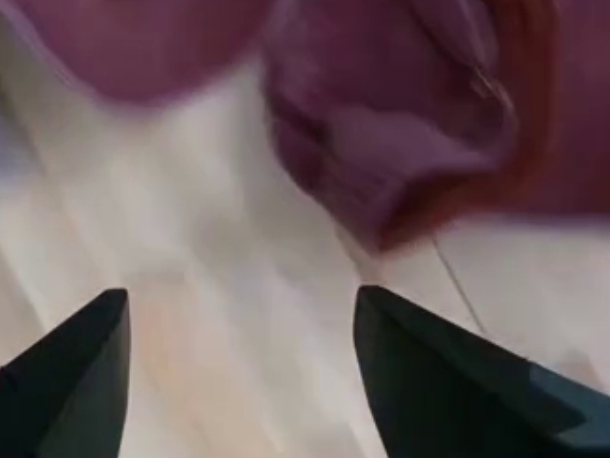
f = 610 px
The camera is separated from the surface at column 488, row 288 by 0.355 m.
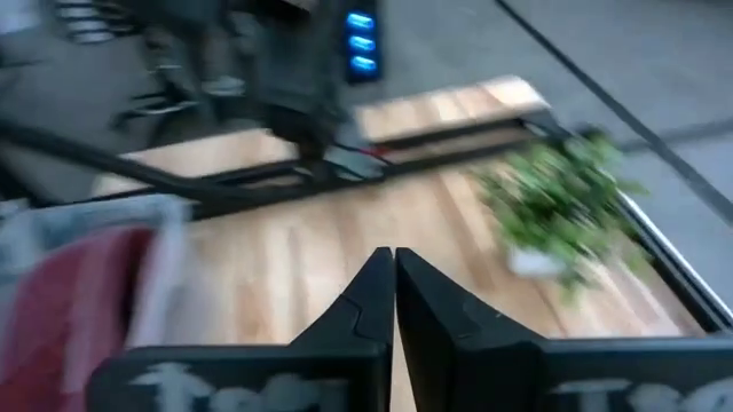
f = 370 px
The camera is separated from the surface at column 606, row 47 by 2.332 m.
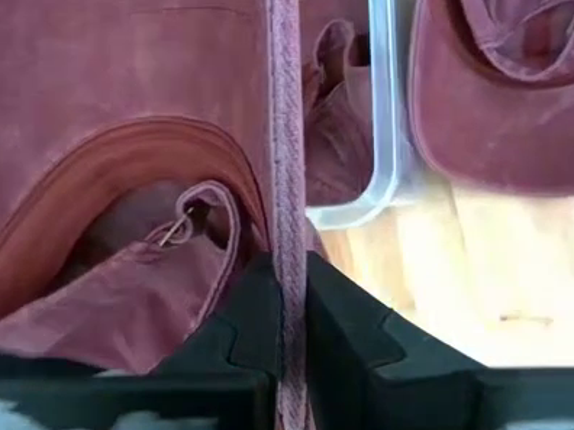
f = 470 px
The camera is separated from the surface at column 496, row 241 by 0.354 m.
